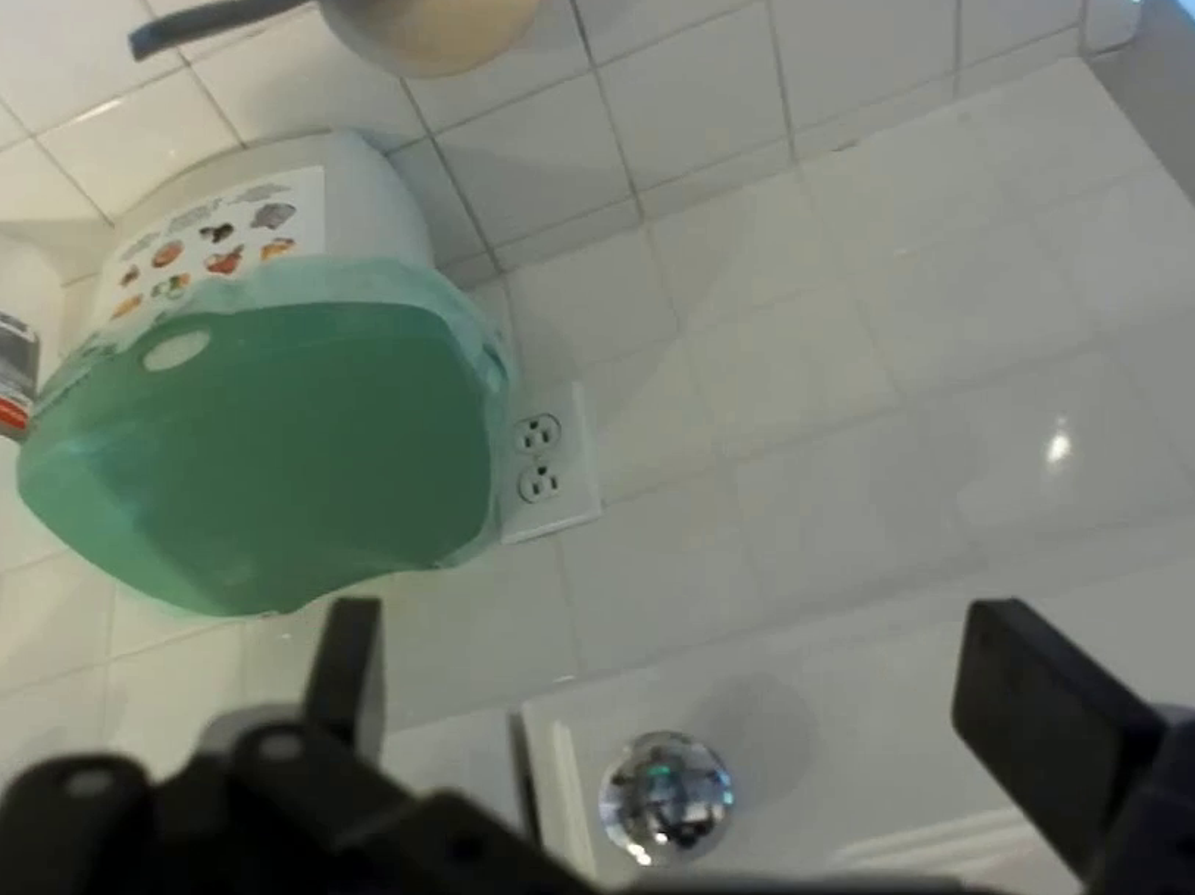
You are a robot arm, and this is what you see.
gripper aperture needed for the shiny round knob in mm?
28

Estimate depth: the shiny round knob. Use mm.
250

